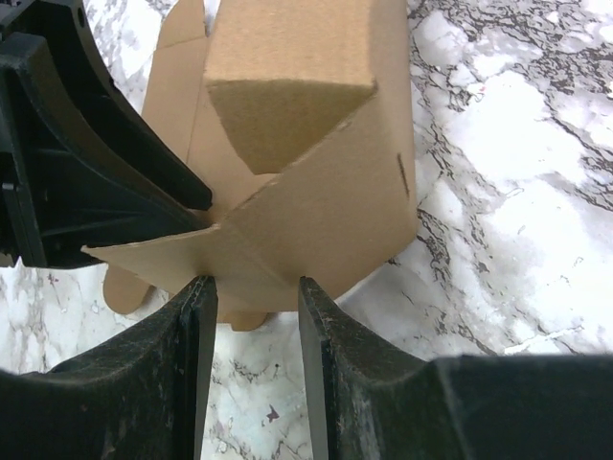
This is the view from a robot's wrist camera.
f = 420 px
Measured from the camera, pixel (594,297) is 15.1 cm away.
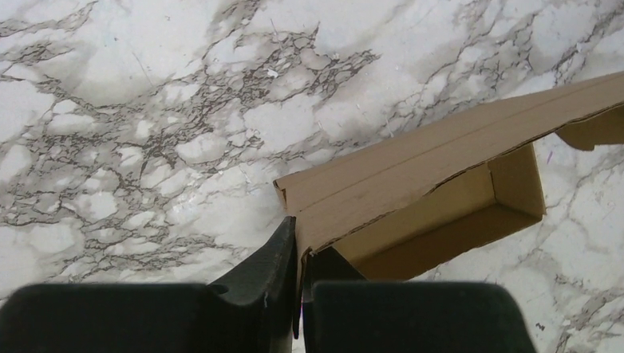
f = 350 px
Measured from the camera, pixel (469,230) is 28.5 cm away.
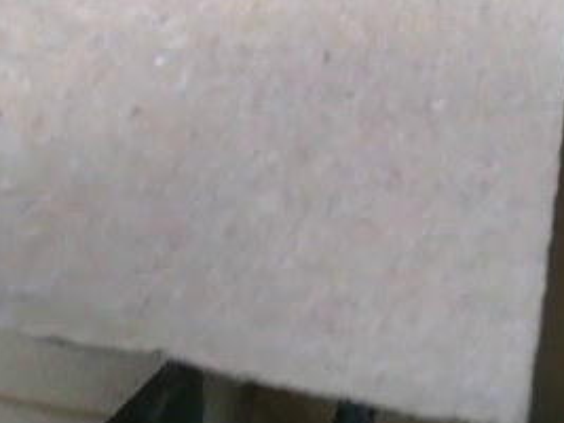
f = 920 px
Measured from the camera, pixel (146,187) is 5.2 cm away.
